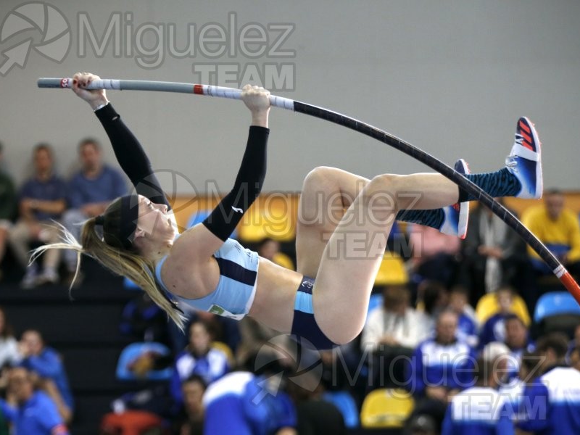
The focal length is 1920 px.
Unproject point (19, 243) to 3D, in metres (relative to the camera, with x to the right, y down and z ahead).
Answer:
(-2.85, 0.28, 20.15)

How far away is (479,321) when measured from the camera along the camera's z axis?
670 inches

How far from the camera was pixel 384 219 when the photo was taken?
786 centimetres

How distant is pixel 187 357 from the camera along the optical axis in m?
15.7

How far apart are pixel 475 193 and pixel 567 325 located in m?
9.35

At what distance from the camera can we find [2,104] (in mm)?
21512

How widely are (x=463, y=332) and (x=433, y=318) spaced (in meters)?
0.51

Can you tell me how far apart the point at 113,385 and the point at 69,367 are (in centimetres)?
94

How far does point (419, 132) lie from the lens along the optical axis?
20.1 meters

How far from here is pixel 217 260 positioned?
8.05m

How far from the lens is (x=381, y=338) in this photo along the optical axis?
52.6ft

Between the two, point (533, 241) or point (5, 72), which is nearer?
point (533, 241)

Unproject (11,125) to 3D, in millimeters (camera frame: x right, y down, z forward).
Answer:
(-3135, -1040, 21528)

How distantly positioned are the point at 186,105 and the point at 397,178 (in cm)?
1316

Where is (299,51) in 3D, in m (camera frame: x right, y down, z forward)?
(0.10, -1.77, 20.42)

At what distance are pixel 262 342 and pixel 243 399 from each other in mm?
1507

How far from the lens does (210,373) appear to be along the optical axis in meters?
15.3

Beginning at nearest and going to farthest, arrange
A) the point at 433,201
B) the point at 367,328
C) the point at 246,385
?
the point at 433,201 → the point at 246,385 → the point at 367,328

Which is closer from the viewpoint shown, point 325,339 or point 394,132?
point 325,339

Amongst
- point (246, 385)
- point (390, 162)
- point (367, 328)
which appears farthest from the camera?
point (390, 162)

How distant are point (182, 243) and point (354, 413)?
306 inches

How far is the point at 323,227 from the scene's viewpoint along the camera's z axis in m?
8.74

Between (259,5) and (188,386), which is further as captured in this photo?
(259,5)
